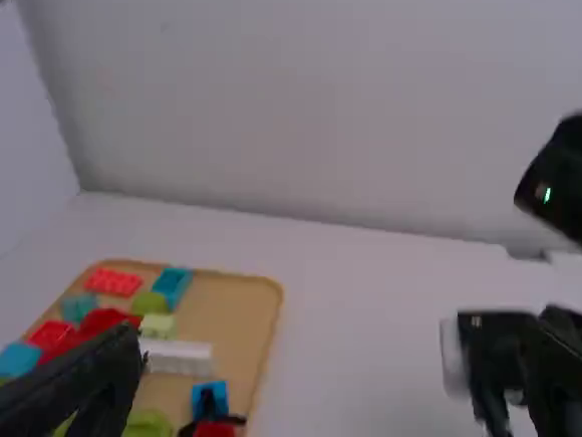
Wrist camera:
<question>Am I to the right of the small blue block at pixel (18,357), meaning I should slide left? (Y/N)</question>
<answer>Y.</answer>
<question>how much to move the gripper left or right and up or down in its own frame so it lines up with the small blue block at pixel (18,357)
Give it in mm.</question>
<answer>You'd move 306 millimeters to the left and 233 millimeters down.</answer>
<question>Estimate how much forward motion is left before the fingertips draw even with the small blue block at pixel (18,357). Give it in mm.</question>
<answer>Still 204 millimeters.</answer>
